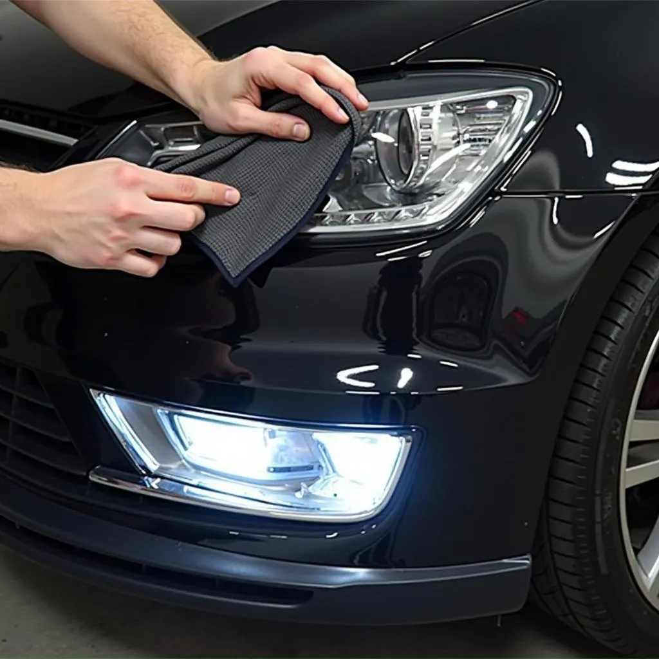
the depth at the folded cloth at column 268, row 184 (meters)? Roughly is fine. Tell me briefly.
Roughly 1.7 meters.
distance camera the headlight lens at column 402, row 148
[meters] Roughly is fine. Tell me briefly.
Approximately 1.7 meters.
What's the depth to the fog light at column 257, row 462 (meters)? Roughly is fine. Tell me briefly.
Approximately 1.8 meters.
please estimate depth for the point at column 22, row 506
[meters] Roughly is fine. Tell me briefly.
The depth is 1.9 meters.
